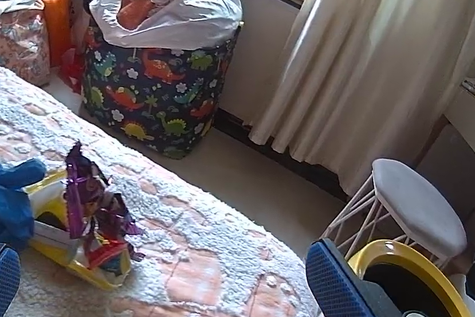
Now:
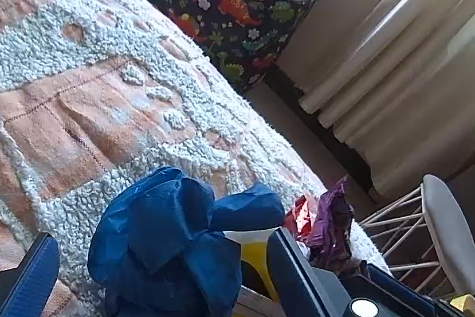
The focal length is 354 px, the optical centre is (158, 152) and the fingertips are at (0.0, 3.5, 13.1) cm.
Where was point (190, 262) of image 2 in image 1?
out of view
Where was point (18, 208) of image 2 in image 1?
out of view
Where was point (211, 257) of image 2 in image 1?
[3, 197]
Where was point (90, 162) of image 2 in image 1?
out of view
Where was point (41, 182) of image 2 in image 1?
out of view
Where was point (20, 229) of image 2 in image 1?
out of view
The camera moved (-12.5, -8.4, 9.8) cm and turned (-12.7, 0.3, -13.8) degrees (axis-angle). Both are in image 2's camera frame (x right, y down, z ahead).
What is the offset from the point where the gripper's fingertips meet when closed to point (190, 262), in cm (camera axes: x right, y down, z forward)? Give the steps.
Same point in image 1: out of view, so can't triangulate
Estimated depth ≈ 11.6 cm
Right of the camera = (x − centre x) × depth ÷ focal length = (190 − 158) × 11.6 ÷ 354 = 1.0 cm
Down from the camera = (y − centre y) × depth ÷ focal length = (262 − 152) × 11.6 ÷ 354 = 3.6 cm
From the fingertips = (right, down, depth) − fingertips = (1.0, 3.6, 11.6) − (0.0, 3.5, 13.1) = (1.0, 0.1, -1.5) cm
Between the fingers? yes
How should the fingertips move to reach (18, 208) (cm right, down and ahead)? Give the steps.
Same point in image 1: out of view, so can't triangulate
Estimated depth ≈ 13.4 cm
Right of the camera ≈ -5.7 cm
Down from the camera ≈ 2.3 cm
From the fingertips = (right, down, depth) − fingertips = (-5.7, 2.3, 13.4) − (0.0, 3.5, 13.1) = (-5.7, -1.2, 0.3) cm
Between the fingers? no
